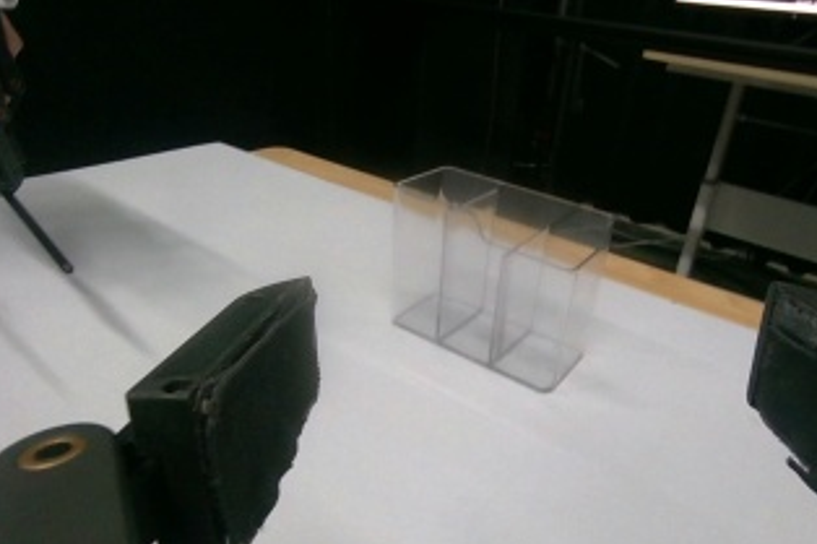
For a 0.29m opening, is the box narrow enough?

yes

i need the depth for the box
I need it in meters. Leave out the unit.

0.324

